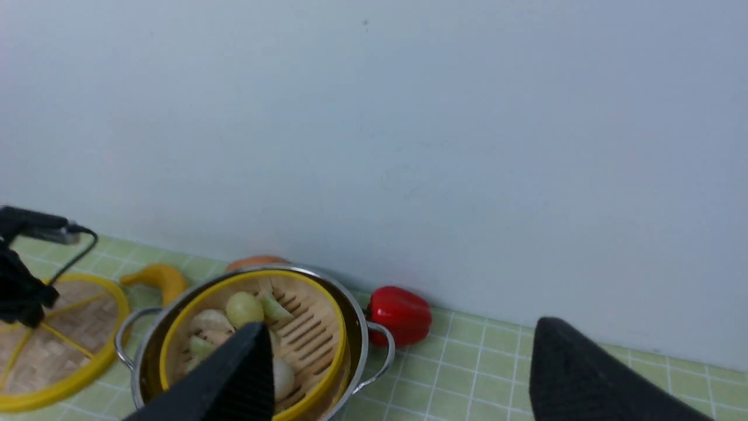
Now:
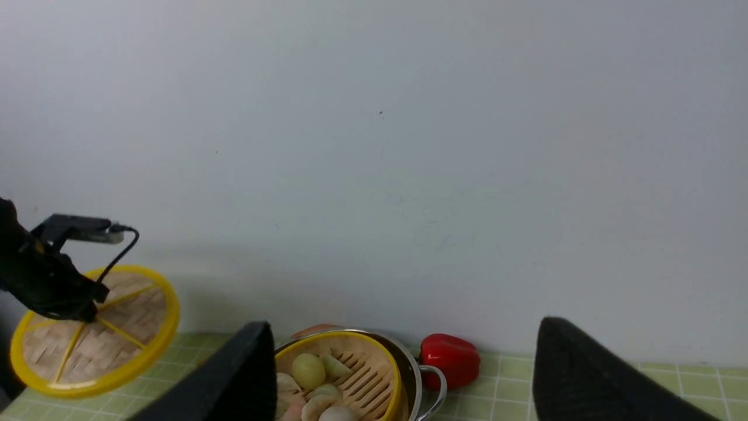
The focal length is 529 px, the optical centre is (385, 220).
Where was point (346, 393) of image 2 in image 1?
[284, 340]
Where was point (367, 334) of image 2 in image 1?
[314, 278]
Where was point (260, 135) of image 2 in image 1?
[211, 29]
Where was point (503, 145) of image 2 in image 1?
[509, 97]
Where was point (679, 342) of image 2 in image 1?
[639, 329]
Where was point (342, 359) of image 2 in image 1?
[283, 300]
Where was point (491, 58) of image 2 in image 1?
out of view
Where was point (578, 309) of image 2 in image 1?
[544, 282]
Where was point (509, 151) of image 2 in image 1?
[514, 106]
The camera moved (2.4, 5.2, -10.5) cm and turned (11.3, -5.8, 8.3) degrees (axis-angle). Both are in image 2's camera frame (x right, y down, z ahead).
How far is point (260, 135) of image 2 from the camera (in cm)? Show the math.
In image 1: (211, 29)
Lens distortion: small
Corrected for the turn = (211, 29) rotated by (-11.3, 5.8, -8.3) degrees = (258, 165)
Parallax in y = 165 - 135 = 30 px
Pixels from centre = 165 - 220 = -55 px
Depth = (focal length * move down - pixels from centre * move ahead) / parallax = (529 * 5.2 - (-55) * (-10.5)) / 30 = (2750.8 - 577.5) / 30 = 2173.3 / 30 = 72.4 cm
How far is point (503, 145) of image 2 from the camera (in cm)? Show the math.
In image 1: (509, 97)
Lens distortion: small
Corrected for the turn = (509, 97) rotated by (-11.3, 5.8, -8.3) degrees = (551, 181)
Parallax in x = 551 - 503 = 48 px
Pixels from centre = 551 - 385 = 166 px
Depth = (focal length * move right - pixels from centre * move ahead) / parallax = (529 * 2.4 - 166 * (-10.5)) / 48 = (1269.6 - (-1743)) / 48 = 3012.6 / 48 = 62.8 cm
